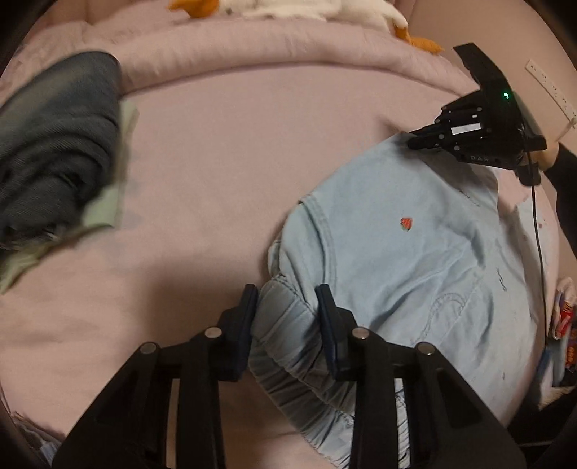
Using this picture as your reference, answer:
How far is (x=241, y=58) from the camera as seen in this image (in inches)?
10.18

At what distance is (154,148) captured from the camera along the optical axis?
19.1 centimetres

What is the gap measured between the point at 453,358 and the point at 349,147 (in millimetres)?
239

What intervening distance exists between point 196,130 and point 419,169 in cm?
24.5

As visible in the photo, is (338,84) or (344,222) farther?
(338,84)

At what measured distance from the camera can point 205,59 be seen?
0.768 feet

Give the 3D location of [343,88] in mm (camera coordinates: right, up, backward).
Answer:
(87, 238, -296)

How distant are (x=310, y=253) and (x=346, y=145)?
149 mm

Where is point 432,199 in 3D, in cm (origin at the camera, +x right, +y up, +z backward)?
(14.2, 3.7, -18.6)

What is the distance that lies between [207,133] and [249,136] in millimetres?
47

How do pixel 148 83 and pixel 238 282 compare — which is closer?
pixel 238 282

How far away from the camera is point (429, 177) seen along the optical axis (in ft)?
0.639

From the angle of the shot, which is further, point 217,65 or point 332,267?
point 217,65

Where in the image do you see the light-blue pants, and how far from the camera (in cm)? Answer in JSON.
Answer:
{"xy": [415, 260], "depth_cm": 15.8}

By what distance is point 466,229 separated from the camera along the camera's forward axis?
0.185 m

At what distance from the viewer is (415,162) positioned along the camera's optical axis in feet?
0.680

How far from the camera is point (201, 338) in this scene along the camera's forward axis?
0.074m

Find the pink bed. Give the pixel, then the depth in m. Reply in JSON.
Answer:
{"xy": [224, 152], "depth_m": 0.200}

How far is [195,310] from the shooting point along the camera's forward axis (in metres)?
0.135
